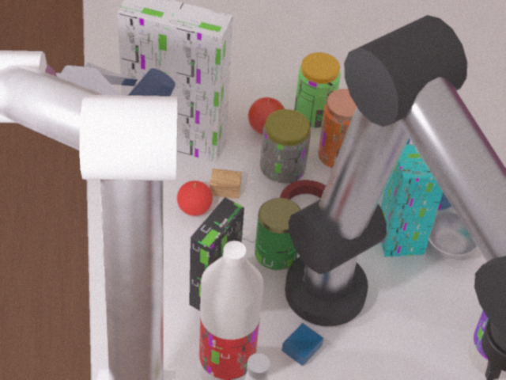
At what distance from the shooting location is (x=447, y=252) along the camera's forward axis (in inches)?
74.19

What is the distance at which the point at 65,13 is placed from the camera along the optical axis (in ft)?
11.36

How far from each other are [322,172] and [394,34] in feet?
2.24

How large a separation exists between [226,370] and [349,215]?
0.30 meters

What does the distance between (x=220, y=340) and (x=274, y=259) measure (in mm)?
274

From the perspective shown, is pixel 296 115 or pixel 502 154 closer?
pixel 296 115

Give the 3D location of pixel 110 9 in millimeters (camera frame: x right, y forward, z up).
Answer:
(-293, 2244, 371)

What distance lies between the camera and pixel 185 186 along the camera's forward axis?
1.88m

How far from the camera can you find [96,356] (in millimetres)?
1720

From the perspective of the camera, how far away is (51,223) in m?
2.93

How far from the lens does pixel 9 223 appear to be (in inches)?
114.94

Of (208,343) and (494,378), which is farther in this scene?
(208,343)

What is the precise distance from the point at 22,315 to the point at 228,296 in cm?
135.7

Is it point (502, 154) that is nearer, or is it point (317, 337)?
point (317, 337)

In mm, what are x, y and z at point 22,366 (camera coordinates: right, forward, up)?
(-558, 2646, -426)

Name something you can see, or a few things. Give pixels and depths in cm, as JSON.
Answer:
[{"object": "bottle", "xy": [229, 315], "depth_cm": 152.5}, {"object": "jar", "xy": [285, 146], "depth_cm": 189.3}]

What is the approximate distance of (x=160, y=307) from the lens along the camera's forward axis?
1412 mm

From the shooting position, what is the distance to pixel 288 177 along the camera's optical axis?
1.95 m
